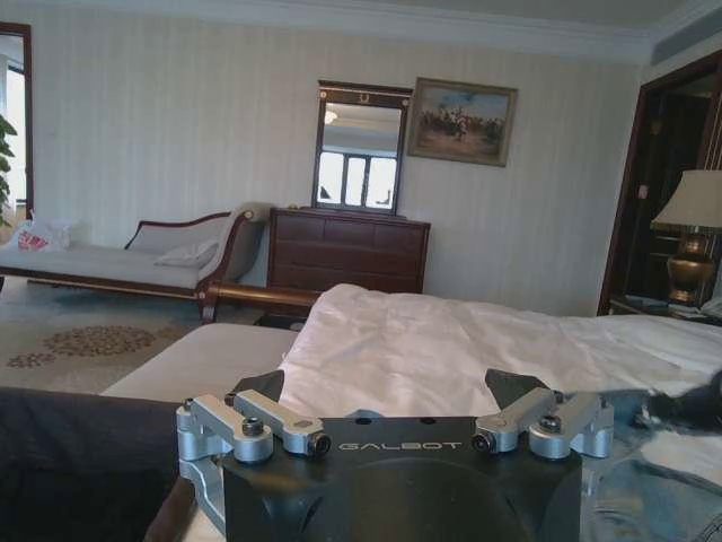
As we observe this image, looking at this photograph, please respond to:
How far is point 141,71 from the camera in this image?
354.1 centimetres

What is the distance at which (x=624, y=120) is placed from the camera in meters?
3.57

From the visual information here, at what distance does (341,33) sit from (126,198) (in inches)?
86.83

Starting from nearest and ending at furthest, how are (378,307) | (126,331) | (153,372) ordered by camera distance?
(153,372) < (378,307) < (126,331)

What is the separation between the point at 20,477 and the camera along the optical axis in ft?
1.95

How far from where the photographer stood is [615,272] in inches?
142.25

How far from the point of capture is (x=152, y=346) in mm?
2652

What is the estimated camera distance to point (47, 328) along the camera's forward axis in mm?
2759

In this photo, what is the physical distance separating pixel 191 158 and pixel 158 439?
344.1cm

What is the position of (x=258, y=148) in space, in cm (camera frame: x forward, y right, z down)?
(362.7, -84.4, -104.2)

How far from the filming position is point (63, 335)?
2638 mm

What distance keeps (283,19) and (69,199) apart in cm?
229.9

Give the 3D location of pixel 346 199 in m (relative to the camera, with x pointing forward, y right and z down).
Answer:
(3.657, -0.127, -0.631)

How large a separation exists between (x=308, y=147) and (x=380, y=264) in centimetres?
117.6

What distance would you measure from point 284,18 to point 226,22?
18.29 inches

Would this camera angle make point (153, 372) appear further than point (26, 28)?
No

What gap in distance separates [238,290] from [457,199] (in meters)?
2.36

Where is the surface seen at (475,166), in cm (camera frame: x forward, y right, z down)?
(363.5, 92.4, -89.6)

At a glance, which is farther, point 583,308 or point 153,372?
point 583,308

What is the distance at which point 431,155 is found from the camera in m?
3.61

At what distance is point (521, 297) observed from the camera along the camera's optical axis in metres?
3.79

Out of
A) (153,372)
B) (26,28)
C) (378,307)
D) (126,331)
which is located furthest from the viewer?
(26,28)

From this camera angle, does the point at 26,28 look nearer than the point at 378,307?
No
